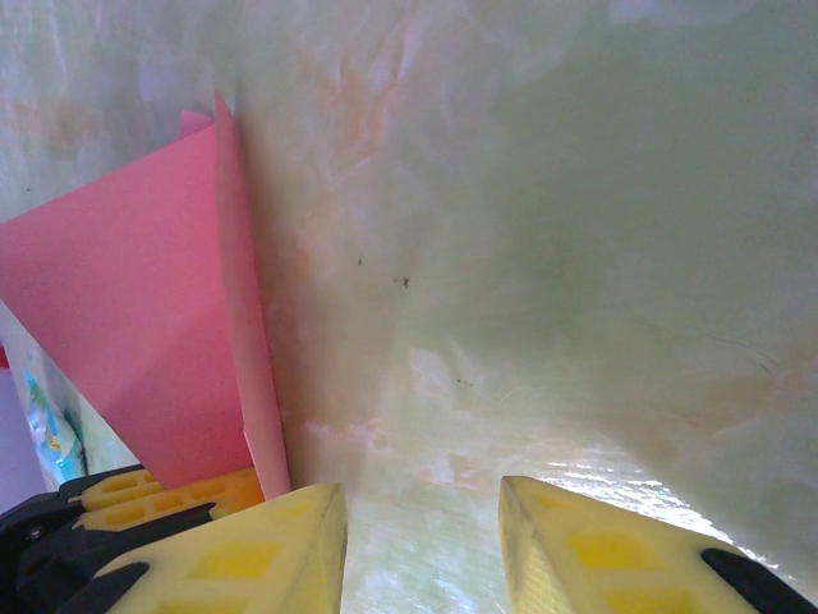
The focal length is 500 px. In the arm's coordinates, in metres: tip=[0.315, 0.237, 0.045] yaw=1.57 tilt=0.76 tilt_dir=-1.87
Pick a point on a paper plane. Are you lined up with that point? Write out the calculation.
Paper plane: at (142, 321)
Going straight down, the gripper lands at: (513, 438)
Offset right in the picture ≈ -0.118 m
Offset up in the picture ≈ 0.018 m
Picture right, in the arm's axes = (cos(yaw), sin(yaw)) = (cos(1.57), sin(1.57)) = (0.001, 1.000)
Picture up, in the arm's axes = (-sin(yaw), cos(yaw)) = (-1.000, 0.001)
Move = offset right · picture right + offset up · picture up = -0.118 · (0.001, 1.000) + 0.018 · (-1.000, 0.001) = (-0.018, -0.118) m
Goal = tip + move = (0.315, 0.237) + (-0.018, -0.118) = (0.297, 0.119) m
Distance to move = √((-0.018)² + (-0.118)²) = 0.119 m
Lined up (within 0.02 m)? 0.119 ≥ 0.02, so no
